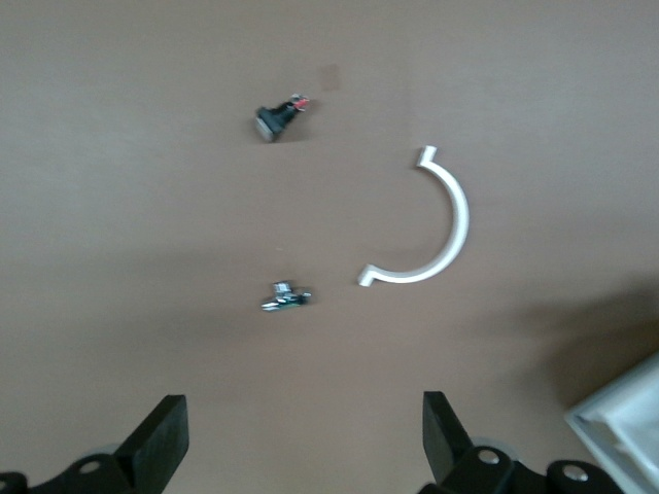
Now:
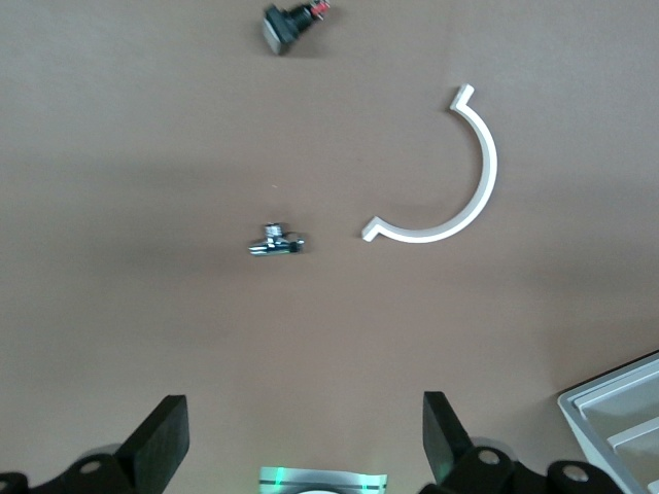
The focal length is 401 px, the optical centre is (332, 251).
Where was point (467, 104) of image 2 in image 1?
[432, 160]
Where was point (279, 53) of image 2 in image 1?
[271, 140]
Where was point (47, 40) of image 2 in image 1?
[84, 154]
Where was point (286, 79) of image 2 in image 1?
[279, 160]
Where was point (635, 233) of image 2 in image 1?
[600, 249]
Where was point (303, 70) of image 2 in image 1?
[292, 151]
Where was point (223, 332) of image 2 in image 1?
[246, 387]
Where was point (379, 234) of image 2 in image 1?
[374, 278]
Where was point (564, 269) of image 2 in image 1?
[545, 289]
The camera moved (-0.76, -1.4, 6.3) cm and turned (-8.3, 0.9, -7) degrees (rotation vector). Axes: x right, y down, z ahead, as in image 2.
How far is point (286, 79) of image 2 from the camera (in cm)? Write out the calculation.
Same point in image 1: (279, 160)
Lens distortion: small
With the camera's turn undone = (279, 160) rotated by (8.3, -0.9, 7) degrees = (286, 90)
Shift in y = 90 - 79 = 11 px
Pixels from centre = 90 - 251 = -161 px
Depth = (focal length · move down - pixels from centre · move ahead) / shift = (401 · (-1.4) - (-161) · 6.3) / 11 = (-561.4 - (-1014.3)) / 11 = 452.9 / 11 = 41.2 cm
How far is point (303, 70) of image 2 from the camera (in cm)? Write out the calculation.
Same point in image 1: (292, 151)
Lens distortion: small
With the camera's turn undone = (292, 151) rotated by (8.3, -0.9, 7) degrees = (300, 82)
Shift in y = 82 - 70 = 12 px
Pixels from centre = 82 - 251 = -169 px
Depth = (focal length · move down - pixels from centre · move ahead) / shift = (401 · (-1.4) - (-169) · 6.3) / 12 = (-561.4 - (-1064.7)) / 12 = 503.3 / 12 = 41.9 cm
